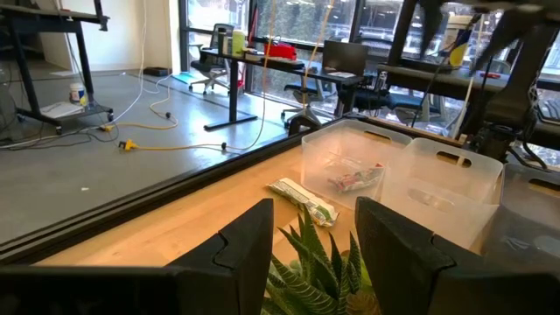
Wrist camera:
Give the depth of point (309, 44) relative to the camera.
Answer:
Depth: 3.31 m.
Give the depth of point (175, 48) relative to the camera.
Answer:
Depth: 4.06 m.
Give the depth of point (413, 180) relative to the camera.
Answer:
Depth: 0.36 m.
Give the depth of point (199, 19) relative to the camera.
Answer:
Depth: 3.92 m.
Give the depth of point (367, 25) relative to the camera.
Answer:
Depth: 3.17 m.
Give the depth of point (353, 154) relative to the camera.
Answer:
Depth: 0.62 m.
